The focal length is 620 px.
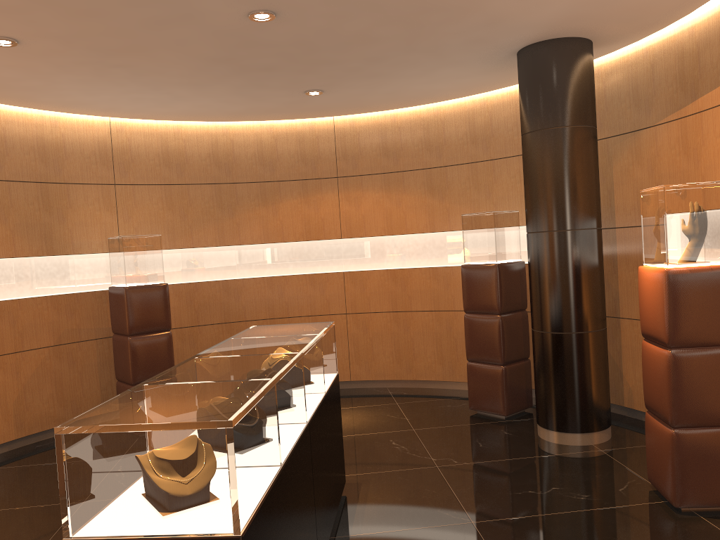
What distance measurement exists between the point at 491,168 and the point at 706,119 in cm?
246

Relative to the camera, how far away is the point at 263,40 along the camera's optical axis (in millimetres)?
4603

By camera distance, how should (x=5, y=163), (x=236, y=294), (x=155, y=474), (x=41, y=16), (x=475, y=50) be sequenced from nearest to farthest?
(x=155, y=474) < (x=41, y=16) < (x=475, y=50) < (x=5, y=163) < (x=236, y=294)

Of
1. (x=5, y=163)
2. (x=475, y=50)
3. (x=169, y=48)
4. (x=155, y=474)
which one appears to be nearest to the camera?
(x=155, y=474)

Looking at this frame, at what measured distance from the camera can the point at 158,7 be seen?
12.7 ft

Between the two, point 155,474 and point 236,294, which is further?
point 236,294

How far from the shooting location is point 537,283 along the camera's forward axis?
5.24m

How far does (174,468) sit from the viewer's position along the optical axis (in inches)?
79.1

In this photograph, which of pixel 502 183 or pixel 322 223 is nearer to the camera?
pixel 502 183

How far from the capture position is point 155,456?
2014mm

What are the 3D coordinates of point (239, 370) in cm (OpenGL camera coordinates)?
(-54, -46, -282)

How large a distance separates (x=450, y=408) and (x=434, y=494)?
224 cm

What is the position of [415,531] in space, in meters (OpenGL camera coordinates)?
(0.34, -1.59, -3.79)

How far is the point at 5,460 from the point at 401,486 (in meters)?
3.73

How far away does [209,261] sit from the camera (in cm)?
740

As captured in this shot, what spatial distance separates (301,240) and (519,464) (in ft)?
12.8

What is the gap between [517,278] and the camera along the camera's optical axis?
19.9 feet

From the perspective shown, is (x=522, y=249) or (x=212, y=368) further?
(x=522, y=249)

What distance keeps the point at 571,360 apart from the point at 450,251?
7.87 feet

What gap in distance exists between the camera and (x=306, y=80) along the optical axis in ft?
18.9

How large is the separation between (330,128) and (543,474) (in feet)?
15.4

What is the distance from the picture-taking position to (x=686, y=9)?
14.8 ft

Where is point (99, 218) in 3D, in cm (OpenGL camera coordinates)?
(-282, 56, -674)
